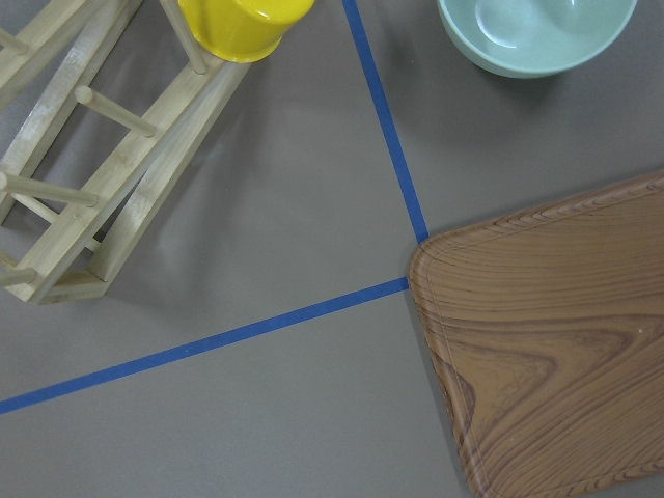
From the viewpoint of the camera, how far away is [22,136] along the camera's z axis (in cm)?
37.6

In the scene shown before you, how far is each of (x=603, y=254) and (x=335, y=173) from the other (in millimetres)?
210

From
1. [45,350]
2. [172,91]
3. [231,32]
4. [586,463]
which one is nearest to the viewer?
[231,32]

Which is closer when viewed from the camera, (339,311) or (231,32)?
(231,32)

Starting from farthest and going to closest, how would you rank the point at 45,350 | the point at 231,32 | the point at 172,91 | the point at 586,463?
the point at 45,350 > the point at 586,463 > the point at 172,91 > the point at 231,32

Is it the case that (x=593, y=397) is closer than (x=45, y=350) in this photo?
Yes

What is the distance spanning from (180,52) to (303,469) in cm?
34.5

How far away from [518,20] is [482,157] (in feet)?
0.351

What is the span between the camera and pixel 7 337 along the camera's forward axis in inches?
15.47

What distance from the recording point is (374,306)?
377 mm

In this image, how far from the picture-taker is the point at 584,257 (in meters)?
0.360

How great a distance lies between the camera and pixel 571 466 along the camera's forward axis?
0.359 metres

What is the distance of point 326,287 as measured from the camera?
14.94 inches

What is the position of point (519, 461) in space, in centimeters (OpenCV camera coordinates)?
(14.0, 15.7, 36.1)

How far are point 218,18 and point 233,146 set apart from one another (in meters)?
0.107

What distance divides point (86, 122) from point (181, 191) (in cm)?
9.6

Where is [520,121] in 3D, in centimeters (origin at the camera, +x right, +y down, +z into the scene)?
(14.5, -10.1, 37.3)

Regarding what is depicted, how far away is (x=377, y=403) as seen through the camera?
1.232 feet

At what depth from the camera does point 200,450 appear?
1.255ft

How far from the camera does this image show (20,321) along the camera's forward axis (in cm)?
39.2

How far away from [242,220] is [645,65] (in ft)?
1.095

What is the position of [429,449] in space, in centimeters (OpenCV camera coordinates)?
(7.4, 15.3, 37.2)

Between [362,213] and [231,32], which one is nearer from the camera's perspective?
[231,32]
